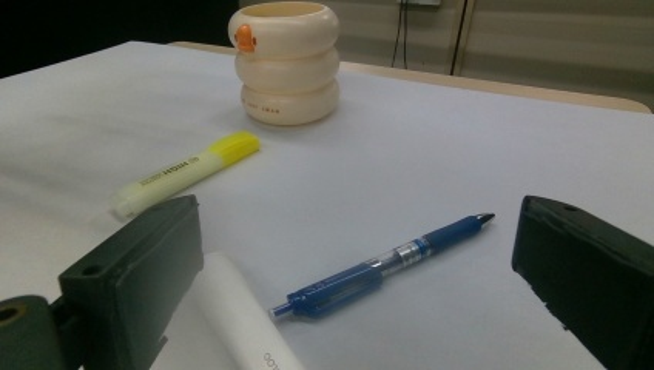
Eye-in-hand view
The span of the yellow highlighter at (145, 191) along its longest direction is twelve centimetres.
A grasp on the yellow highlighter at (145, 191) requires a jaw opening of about two centimetres.
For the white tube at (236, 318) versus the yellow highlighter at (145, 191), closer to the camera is the white tube.
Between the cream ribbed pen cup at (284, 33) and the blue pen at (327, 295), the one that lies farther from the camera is the cream ribbed pen cup.
